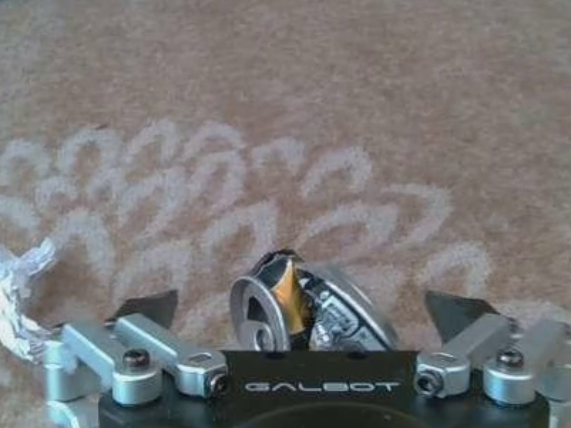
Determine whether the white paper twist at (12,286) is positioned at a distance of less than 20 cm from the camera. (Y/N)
N

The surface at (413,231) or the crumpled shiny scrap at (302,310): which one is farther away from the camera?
Farther: the surface at (413,231)

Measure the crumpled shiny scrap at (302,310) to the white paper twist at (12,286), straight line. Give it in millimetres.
141 mm or so.

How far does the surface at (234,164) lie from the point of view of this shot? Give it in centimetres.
It's roughly 34.2 cm from the lens.

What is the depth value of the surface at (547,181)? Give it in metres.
The camera is 0.317 m from the surface at (547,181).

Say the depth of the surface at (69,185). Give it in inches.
Approximately 13.1 in.

